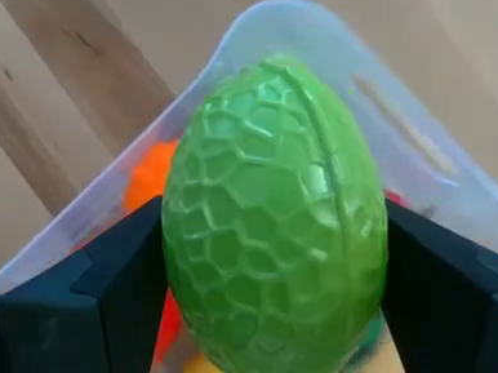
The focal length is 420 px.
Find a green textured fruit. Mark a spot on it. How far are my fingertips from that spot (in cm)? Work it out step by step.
Where the fingertips would meet: at (269, 214), depth ≈ 10.9 cm
Green textured fruit: at (274, 205), depth ≈ 7.1 cm
Ahead = object depth - fingertip depth = 7.1 - 10.9 = -3.8 cm
Right of the fingertips ≈ -0.3 cm
Down from the fingertips ≈ -0.8 cm
Distance = √(ahead² + right² + down²) = √((-3.8)² + (-0.3)² + (-0.8)²) = 3.9 cm
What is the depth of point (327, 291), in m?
0.072
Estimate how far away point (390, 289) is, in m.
0.087
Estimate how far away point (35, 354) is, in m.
0.044
